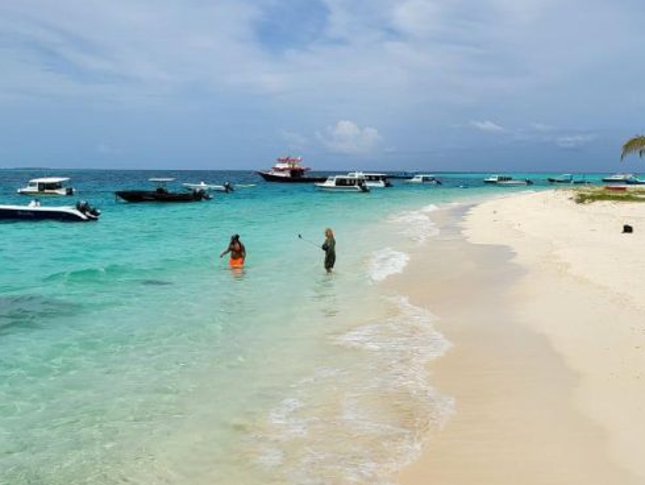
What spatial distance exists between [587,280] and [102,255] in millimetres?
19611

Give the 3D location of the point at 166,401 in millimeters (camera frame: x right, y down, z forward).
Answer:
(-2240, 2267, 9070)

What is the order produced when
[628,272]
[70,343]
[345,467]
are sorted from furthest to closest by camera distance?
[628,272]
[70,343]
[345,467]

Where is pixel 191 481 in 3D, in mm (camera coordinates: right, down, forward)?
(-1353, 2476, 6622)

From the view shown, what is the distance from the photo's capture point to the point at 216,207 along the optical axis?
56649mm

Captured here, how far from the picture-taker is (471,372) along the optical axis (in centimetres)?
943

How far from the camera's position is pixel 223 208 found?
54.9 metres

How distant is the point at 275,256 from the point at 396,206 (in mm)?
36259

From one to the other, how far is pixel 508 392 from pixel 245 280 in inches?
476

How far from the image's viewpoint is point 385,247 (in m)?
27.1

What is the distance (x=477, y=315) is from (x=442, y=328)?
4.18 ft

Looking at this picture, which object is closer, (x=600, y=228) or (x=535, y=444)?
(x=535, y=444)

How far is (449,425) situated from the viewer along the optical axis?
295 inches

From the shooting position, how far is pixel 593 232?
84.1ft

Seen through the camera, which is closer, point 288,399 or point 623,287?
point 288,399

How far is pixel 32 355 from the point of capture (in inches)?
465

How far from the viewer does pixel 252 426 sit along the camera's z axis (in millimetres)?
7989

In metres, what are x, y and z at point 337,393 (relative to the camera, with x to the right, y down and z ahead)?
(0.24, 2.18, 8.98)

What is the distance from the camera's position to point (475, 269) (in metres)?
19.6

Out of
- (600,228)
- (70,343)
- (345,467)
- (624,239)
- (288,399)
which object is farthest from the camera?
(600,228)

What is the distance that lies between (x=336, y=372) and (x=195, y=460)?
3.31 metres

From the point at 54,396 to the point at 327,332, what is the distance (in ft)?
16.9
